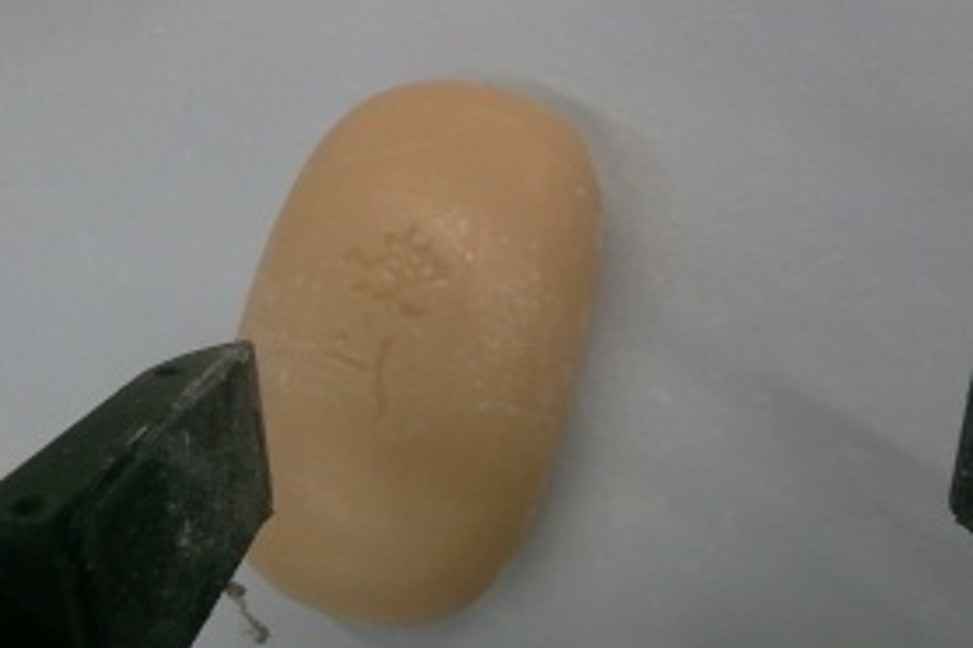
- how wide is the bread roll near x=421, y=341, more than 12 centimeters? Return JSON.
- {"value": false}
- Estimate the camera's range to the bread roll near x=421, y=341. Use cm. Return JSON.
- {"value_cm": 11.2}
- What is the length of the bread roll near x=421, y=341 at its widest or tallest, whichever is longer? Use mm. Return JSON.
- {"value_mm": 87}
